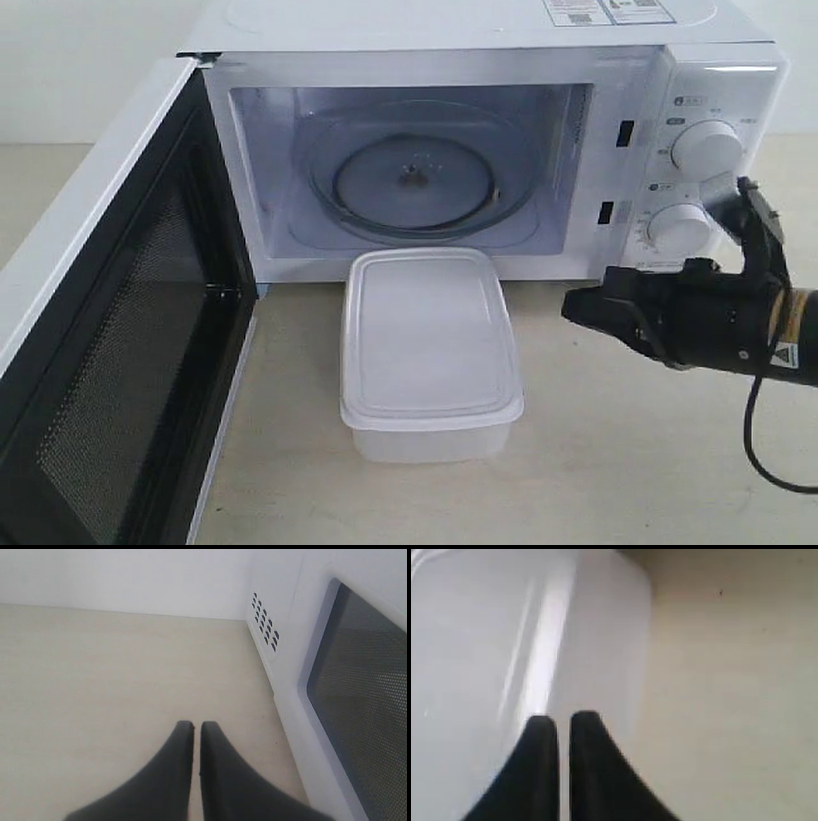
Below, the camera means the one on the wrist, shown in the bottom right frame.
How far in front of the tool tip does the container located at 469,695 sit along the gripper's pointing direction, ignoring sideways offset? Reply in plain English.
The forward offset of the container located at 469,695 from the gripper's fingertips along the gripper's pointing direction is 2.8 in.
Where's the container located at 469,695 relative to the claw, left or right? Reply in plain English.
In the photo, the container located at 469,695 is found to the left of the gripper.
